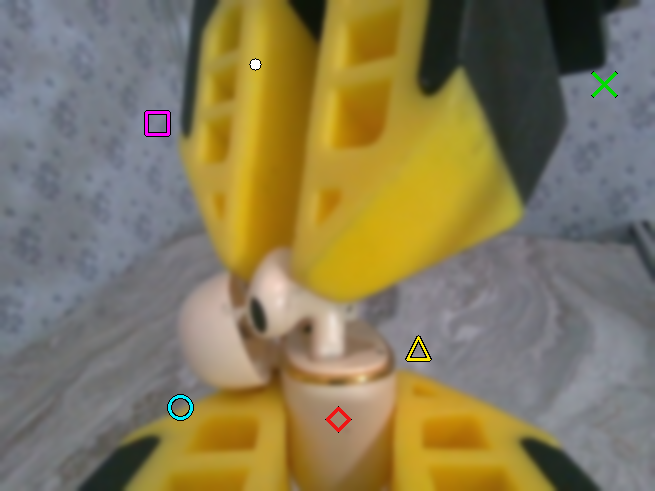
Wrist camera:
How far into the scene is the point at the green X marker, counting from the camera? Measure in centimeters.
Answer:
52.8 centimetres.
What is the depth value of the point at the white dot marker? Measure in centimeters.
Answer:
7.0 centimetres.
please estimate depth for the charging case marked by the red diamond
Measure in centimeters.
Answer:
6.6 centimetres.
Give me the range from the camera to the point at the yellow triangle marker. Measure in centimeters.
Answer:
41.8 centimetres.
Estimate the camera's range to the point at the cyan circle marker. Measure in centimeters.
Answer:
38.1 centimetres.
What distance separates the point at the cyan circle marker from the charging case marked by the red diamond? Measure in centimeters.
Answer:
36.7 centimetres.
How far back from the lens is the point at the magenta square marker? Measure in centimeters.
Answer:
68.7 centimetres.
